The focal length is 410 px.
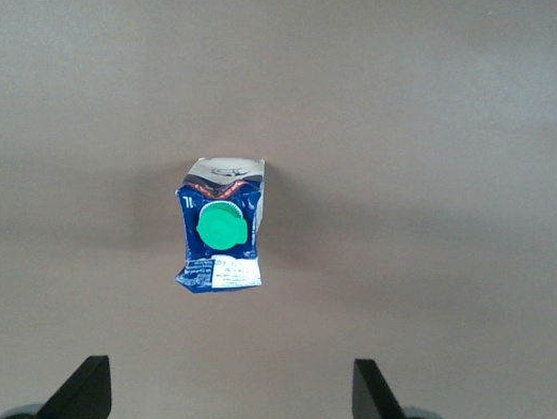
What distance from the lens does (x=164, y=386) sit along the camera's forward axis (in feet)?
1.713

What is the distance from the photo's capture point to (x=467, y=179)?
0.480m

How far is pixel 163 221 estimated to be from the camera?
0.475m

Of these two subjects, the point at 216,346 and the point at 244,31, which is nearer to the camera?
the point at 244,31

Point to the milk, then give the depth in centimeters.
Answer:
[220,236], 30.9 centimeters

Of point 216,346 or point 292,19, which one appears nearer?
point 292,19

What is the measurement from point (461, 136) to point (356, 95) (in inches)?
5.01

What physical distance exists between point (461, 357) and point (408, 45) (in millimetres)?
384

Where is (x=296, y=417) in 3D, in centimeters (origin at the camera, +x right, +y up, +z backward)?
(2.3, -27.5, -54.0)

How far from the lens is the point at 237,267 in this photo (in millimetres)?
323

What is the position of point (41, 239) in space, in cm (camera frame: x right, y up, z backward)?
(-28.0, -3.6, -47.3)

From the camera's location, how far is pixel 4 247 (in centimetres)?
47.3

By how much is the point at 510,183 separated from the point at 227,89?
33.9cm

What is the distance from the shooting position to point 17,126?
44.5 cm

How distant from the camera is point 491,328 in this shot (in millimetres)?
522

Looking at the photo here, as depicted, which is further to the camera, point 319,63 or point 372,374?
point 319,63

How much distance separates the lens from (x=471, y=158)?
0.475 m

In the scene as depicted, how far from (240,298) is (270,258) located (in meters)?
0.063
